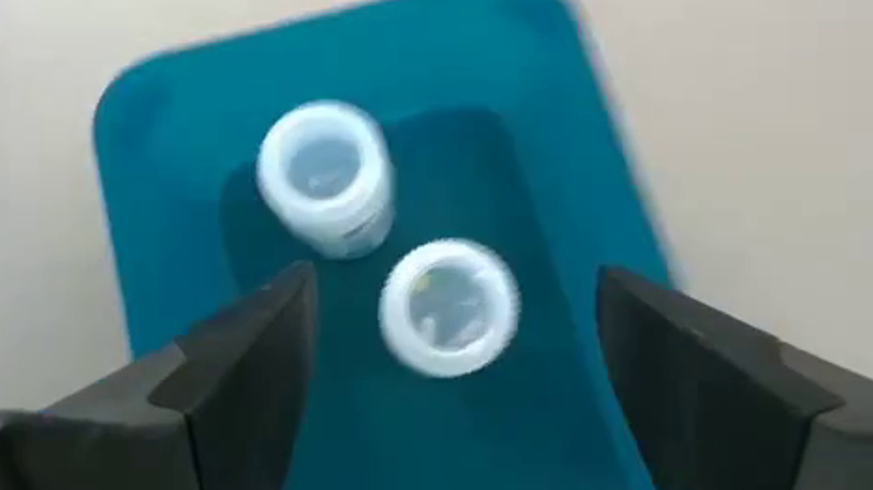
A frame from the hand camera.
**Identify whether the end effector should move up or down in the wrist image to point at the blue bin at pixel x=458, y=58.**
Up

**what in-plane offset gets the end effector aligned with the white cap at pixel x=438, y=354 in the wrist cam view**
0.2 centimetres left, then 3.0 centimetres down

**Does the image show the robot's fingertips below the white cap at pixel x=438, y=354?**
No

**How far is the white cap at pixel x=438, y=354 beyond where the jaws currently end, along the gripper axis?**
Approximately 2.2 centimetres

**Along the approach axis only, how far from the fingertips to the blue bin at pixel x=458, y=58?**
Approximately 9.8 centimetres

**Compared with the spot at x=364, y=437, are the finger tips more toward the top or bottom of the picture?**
Top

